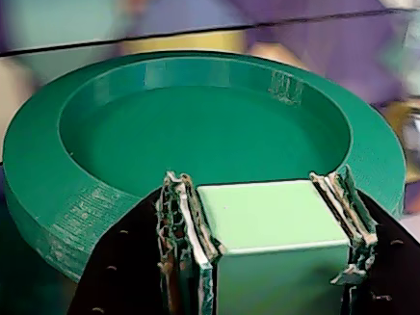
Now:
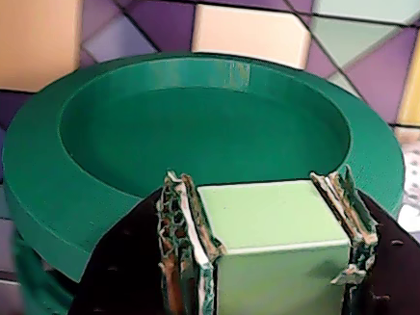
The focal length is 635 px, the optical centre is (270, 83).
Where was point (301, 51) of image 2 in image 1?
[4, 88]
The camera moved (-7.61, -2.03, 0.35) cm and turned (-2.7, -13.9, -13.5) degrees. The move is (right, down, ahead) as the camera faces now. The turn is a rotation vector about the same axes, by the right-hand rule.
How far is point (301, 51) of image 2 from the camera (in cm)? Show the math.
In image 1: (4, 88)
Lens distortion: too large to triangulate
Depth by eye ≈ 37.3 cm
